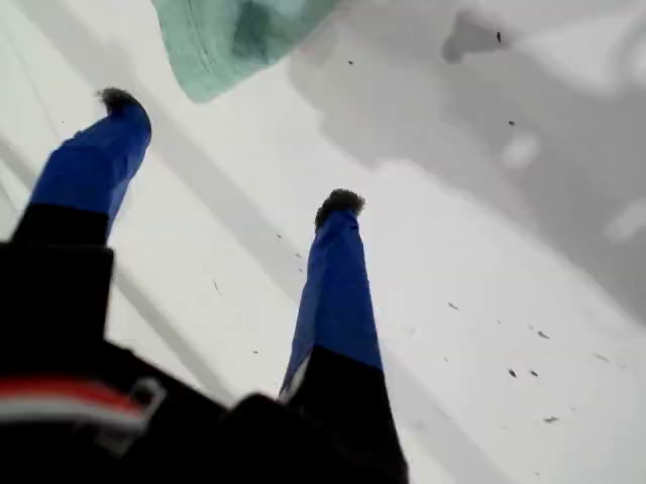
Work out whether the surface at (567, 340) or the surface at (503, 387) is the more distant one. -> the surface at (503, 387)
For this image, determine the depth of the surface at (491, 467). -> approximately 25.3 centimetres
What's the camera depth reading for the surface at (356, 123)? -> approximately 19.4 centimetres
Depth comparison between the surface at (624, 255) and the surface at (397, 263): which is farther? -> the surface at (397, 263)
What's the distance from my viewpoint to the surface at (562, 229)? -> approximately 16.7 centimetres
